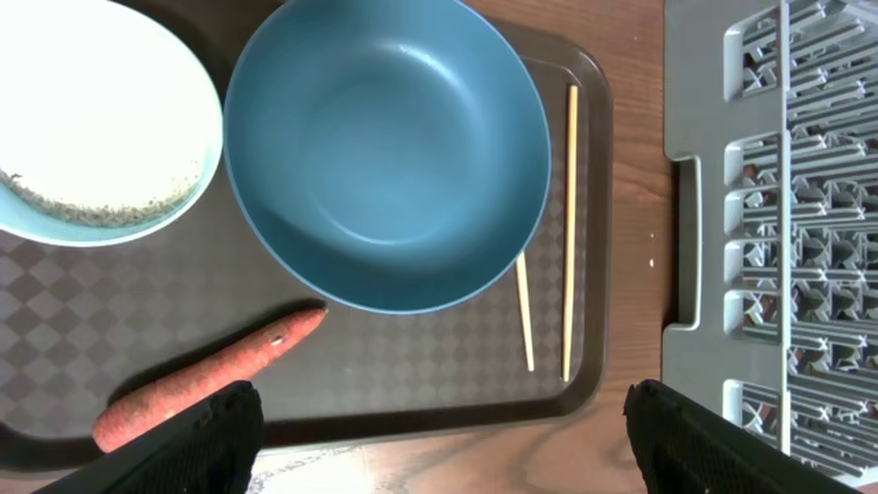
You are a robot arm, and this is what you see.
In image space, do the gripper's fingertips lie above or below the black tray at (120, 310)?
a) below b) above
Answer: a) below
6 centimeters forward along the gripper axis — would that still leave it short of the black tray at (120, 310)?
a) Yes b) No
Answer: a) Yes
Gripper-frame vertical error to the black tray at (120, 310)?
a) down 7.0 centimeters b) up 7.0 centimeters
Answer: a) down 7.0 centimeters
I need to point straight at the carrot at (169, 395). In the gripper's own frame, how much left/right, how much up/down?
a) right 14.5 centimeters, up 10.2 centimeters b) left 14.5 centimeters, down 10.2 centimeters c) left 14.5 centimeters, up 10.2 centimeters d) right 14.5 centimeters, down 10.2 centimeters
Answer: b) left 14.5 centimeters, down 10.2 centimeters
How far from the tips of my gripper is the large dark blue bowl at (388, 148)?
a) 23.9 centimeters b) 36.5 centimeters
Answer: a) 23.9 centimeters
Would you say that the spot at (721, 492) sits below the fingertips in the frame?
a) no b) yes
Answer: b) yes
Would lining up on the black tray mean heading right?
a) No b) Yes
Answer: a) No
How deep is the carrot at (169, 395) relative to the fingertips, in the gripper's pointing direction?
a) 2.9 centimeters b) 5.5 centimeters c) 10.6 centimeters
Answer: c) 10.6 centimeters
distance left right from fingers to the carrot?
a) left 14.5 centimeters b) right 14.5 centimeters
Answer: a) left 14.5 centimeters
